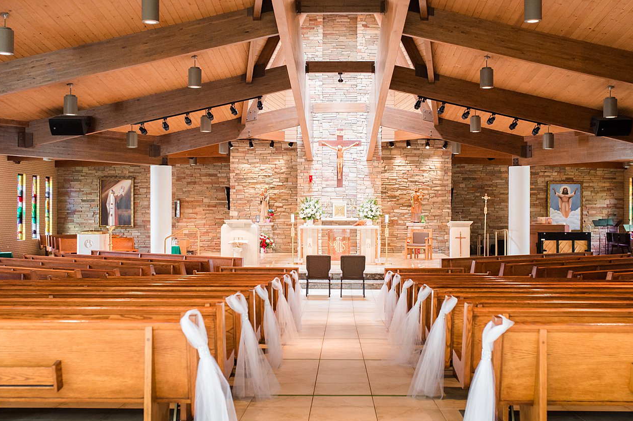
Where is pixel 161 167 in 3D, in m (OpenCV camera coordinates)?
(-3.83, -1.06, 14.80)

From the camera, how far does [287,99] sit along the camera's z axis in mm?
17784

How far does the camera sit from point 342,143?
17.0 meters

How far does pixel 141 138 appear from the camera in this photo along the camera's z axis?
14436mm

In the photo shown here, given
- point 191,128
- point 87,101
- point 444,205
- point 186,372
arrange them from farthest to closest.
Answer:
point 444,205
point 191,128
point 87,101
point 186,372

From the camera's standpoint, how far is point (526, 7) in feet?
20.3

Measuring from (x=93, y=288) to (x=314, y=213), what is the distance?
366 inches

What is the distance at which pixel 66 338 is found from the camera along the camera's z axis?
3579 mm

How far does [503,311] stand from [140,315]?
256cm

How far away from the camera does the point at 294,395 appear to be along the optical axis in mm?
4935

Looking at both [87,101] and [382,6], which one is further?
[87,101]

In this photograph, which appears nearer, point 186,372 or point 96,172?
point 186,372

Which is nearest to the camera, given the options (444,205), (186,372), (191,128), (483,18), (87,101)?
(186,372)

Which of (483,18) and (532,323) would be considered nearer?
(532,323)

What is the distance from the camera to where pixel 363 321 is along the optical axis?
852 cm

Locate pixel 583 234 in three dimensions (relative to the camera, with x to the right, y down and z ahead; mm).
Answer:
(7483, 673, 16488)

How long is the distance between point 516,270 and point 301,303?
3.67 metres

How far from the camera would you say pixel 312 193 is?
17.4 meters

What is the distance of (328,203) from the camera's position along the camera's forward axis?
17.3 metres

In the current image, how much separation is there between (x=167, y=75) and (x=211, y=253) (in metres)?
9.89

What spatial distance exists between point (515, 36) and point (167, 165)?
374 inches

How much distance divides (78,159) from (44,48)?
4600 millimetres

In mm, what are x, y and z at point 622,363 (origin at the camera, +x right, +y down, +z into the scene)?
(1844, 921, 3557)
